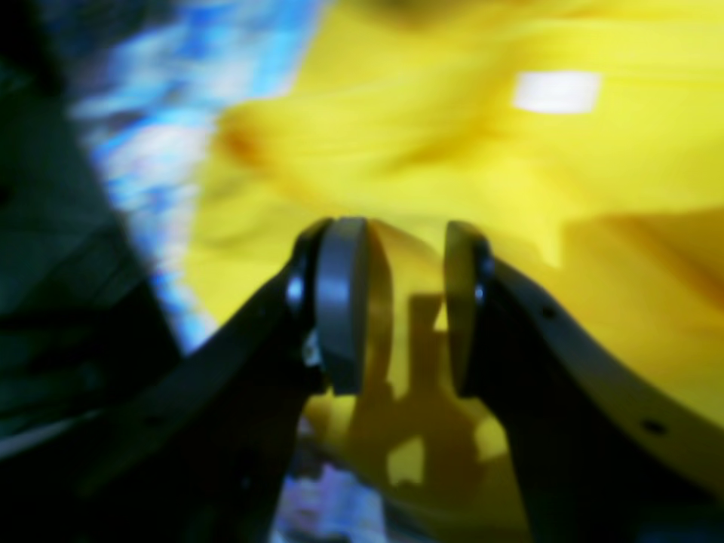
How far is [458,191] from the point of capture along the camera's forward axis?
143mm

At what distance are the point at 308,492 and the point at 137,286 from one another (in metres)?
1.060

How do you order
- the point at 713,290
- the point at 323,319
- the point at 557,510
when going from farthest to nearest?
1. the point at 713,290
2. the point at 323,319
3. the point at 557,510

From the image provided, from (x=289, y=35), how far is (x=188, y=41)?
0.054 meters

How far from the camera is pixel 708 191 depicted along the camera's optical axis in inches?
4.67

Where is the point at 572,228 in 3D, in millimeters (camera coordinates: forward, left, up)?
(132, -70, 15)

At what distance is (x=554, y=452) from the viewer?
6.7cm

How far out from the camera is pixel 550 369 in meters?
0.066

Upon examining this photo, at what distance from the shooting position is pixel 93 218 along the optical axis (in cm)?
118.5

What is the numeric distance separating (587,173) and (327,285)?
0.098 meters

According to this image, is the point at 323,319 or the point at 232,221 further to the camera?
the point at 232,221

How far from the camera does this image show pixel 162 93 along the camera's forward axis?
21.4cm

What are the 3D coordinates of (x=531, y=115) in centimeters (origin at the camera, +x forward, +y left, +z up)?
(13.6, -5.8, 5.3)

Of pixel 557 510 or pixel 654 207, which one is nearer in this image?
pixel 557 510

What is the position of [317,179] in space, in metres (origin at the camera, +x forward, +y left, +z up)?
(0.156, 0.016, 0.034)

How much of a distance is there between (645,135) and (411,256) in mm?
86

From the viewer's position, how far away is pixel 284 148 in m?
0.160

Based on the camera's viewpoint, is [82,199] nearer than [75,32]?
No

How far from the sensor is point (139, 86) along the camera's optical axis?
0.218m

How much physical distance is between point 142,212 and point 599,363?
0.219 metres

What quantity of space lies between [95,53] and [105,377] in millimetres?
1098

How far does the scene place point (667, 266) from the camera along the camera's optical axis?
0.403ft

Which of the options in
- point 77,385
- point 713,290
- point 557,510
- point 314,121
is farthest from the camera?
point 77,385
